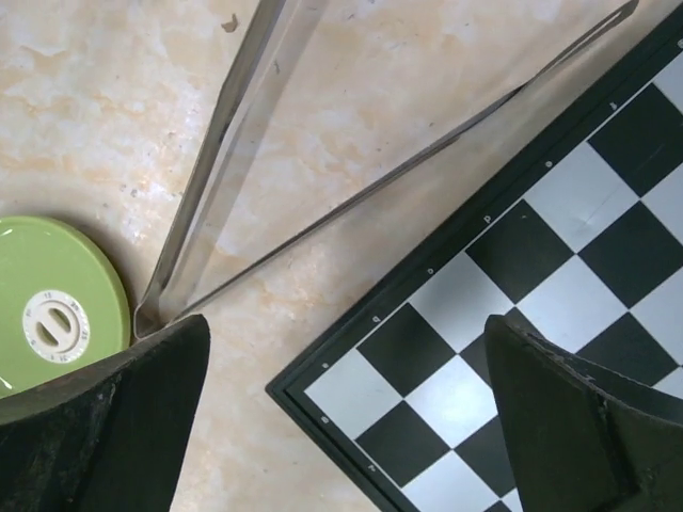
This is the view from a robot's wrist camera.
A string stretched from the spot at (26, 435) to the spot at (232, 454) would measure 0.229m.
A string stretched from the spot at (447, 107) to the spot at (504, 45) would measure 0.038m.
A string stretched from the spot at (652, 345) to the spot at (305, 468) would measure 0.193m.
